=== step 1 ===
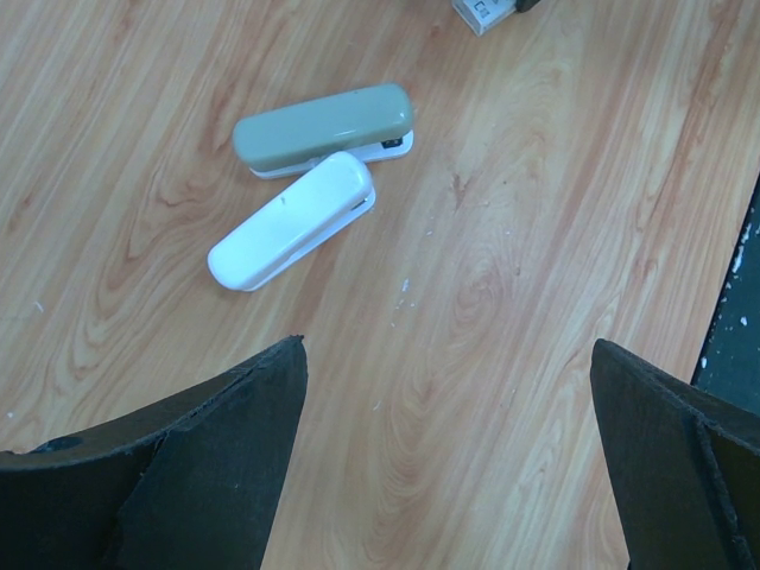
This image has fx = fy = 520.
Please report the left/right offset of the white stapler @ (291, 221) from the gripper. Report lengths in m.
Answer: left by 0.088
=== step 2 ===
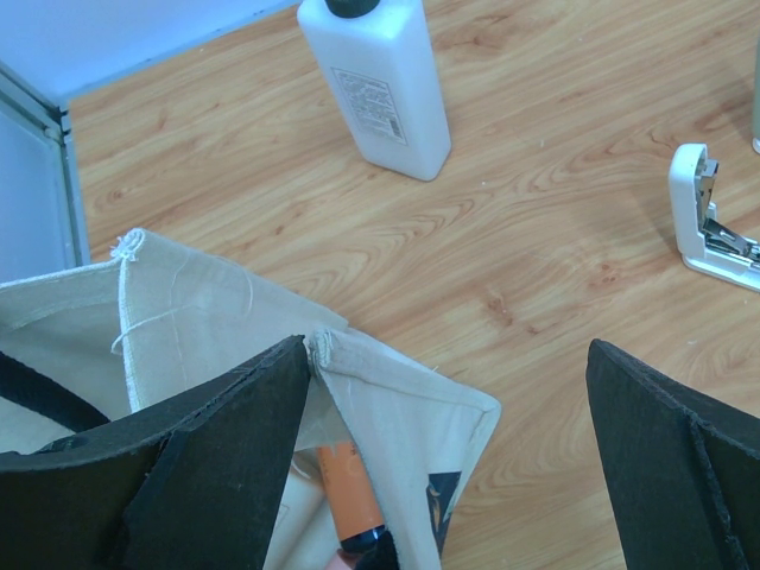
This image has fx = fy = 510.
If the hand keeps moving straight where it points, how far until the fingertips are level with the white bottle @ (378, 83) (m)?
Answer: 0.248
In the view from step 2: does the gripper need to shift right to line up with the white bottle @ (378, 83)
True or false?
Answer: False.
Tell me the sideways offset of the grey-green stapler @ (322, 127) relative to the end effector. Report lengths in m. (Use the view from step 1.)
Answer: left by 0.072
